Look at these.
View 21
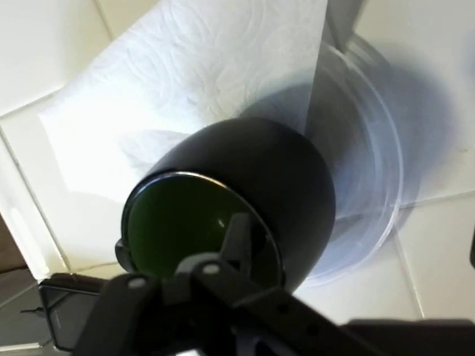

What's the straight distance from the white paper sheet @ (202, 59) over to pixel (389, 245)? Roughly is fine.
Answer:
17 centimeters
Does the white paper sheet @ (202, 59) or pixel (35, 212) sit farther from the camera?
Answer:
Pixel (35, 212)
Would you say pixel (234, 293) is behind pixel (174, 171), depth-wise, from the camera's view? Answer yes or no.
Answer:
No
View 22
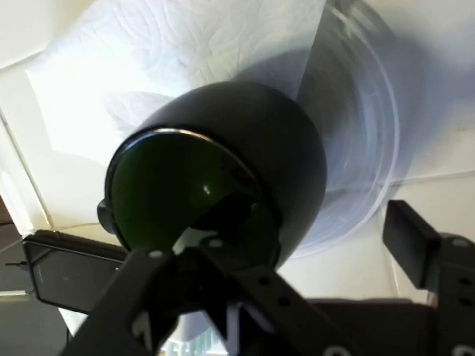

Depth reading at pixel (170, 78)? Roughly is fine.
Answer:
24 centimeters
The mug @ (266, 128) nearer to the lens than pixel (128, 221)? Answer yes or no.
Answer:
Yes
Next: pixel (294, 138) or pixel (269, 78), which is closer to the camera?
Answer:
Pixel (294, 138)
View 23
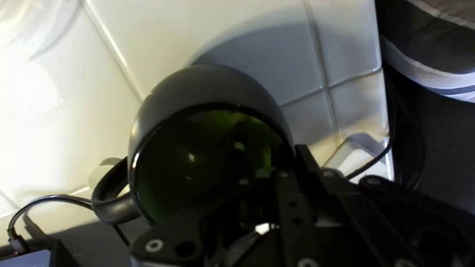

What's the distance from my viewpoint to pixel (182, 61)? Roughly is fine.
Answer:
22 centimeters
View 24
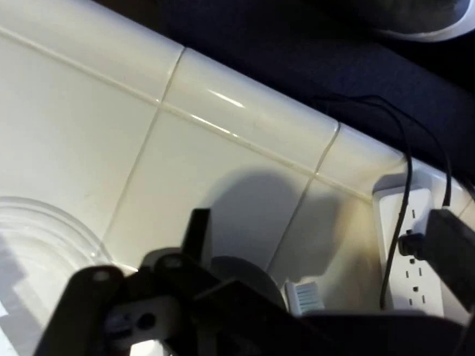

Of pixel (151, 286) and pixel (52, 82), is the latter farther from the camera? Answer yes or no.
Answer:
Yes
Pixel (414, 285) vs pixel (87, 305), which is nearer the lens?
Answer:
Pixel (87, 305)
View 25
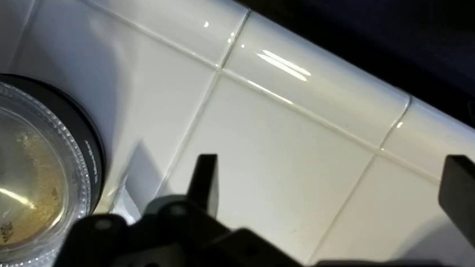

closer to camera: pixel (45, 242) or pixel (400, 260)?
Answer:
Pixel (45, 242)
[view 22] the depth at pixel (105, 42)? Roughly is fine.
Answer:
23 centimeters
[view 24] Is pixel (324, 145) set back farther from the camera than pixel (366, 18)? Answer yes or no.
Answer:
No
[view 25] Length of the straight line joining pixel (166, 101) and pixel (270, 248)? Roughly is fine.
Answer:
27 centimeters
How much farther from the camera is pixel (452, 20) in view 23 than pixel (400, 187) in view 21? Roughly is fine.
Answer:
17 centimeters
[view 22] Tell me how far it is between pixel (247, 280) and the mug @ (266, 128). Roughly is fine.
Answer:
8 centimeters
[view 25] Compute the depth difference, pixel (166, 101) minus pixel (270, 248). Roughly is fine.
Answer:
26 centimeters
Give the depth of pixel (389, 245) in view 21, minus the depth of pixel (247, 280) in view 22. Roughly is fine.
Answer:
18 centimeters
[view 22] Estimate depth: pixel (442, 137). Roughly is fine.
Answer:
21 centimeters
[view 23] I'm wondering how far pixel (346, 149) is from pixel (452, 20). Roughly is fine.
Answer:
34 centimeters
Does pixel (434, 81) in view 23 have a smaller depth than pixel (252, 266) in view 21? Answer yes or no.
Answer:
No
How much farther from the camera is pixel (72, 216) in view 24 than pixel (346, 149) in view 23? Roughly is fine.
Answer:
10 centimeters
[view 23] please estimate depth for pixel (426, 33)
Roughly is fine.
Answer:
45 centimeters
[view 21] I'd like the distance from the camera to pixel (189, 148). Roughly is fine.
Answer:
21 centimeters
